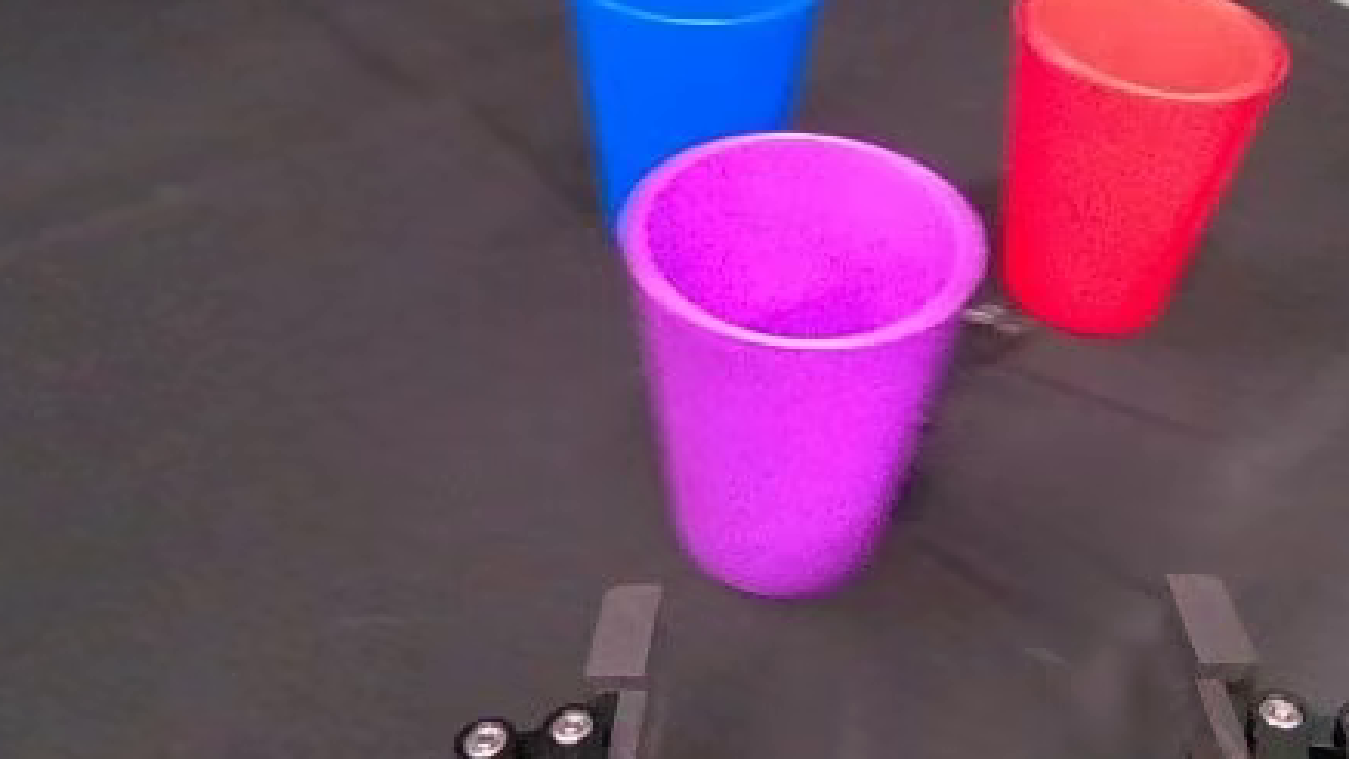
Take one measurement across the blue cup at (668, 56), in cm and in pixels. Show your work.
True size ≈ 5.9 cm
Edge pixels: (580, 73), (813, 30)
Size in pixels = √((813 - 580)² + (73 - 30)²) = 237 px
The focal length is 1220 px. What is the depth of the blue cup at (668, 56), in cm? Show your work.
Distance = focal length · true size / size in pixels = 1220 · 5.9 / 237 = 30.4 cm
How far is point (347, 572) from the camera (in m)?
0.250
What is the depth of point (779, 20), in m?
0.289
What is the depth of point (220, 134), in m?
0.366
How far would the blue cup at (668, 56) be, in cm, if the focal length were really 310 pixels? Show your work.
Distance = focal length · true size / size in pixels = 310 · 5.9 / 237 = 7.7 cm
